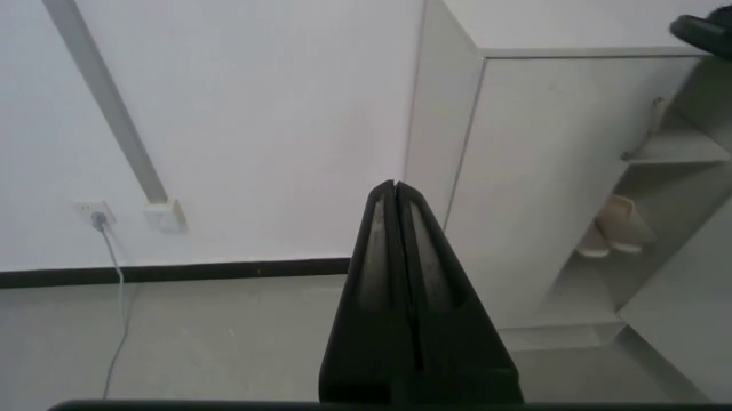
Camera-to-point (546, 266) range, in metres?
around 0.698 m

Taking 1 m as the threshold, is point (555, 178) beyond it from the camera?
no

How much is the distance from point (94, 45) to point (580, 376), in metres?
around 1.286 m

Say the depth of point (94, 45). (Unit: metres)
around 0.647 m

how about point (580, 376), is it farther than 0.56 m from the camera
yes

depth check: point (47, 262) beyond point (286, 193)?
yes

the depth at point (262, 378), in metres?
around 0.936 m

